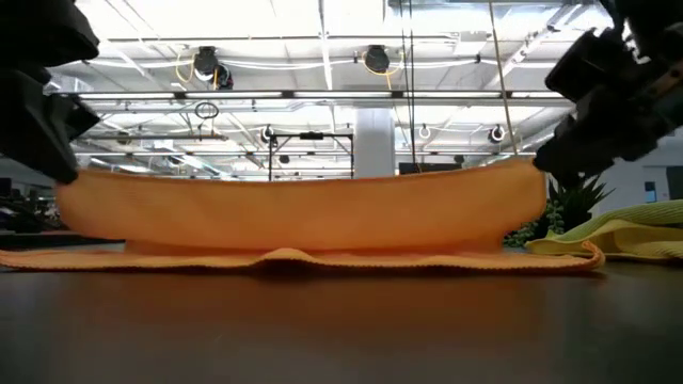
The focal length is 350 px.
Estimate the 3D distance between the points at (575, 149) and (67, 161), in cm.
39.8
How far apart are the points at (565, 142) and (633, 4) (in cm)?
15.3
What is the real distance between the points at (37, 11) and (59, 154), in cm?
10.3
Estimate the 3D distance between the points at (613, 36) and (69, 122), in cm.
50.3
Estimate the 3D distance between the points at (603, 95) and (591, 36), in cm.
6.3
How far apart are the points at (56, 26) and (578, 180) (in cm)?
49.2
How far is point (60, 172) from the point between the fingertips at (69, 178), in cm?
0.8
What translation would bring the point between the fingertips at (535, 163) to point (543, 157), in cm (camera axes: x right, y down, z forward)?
0.5, -0.5, -0.4
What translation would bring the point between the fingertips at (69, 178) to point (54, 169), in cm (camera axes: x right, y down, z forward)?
-0.5, -0.7, -0.7
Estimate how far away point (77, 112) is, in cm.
34.4
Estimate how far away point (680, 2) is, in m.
0.293
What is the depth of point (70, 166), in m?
0.259
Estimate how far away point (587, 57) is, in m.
0.308
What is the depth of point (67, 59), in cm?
29.1
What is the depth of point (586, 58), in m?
0.309
